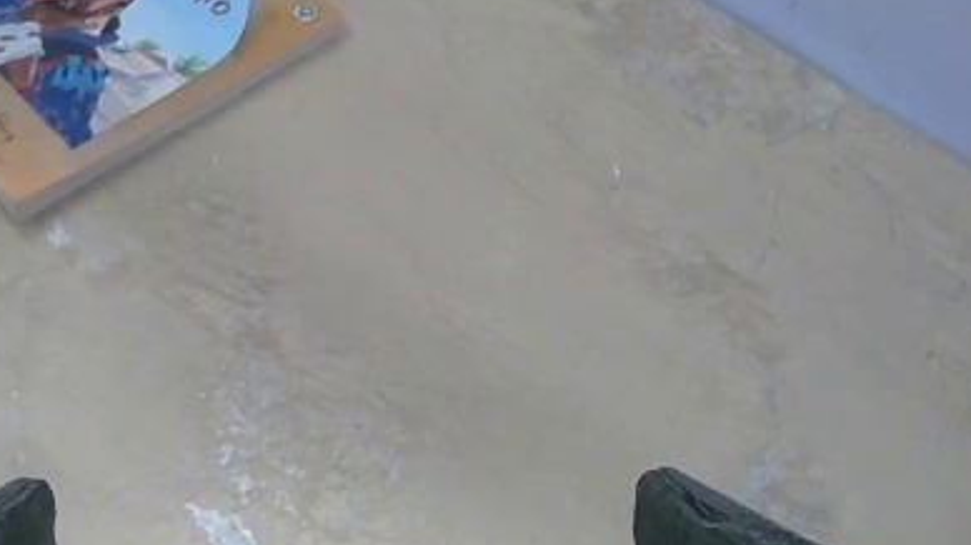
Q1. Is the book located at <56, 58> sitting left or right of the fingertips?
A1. left

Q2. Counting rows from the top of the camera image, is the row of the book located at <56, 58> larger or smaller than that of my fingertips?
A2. smaller

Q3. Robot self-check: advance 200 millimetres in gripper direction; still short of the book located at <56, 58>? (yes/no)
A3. yes

